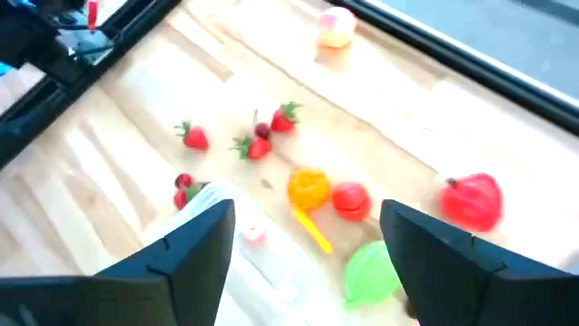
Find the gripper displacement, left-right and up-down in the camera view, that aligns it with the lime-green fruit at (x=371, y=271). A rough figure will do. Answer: Right: 7 cm; down: 15 cm
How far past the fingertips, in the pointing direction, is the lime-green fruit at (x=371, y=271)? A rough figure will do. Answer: 14 cm
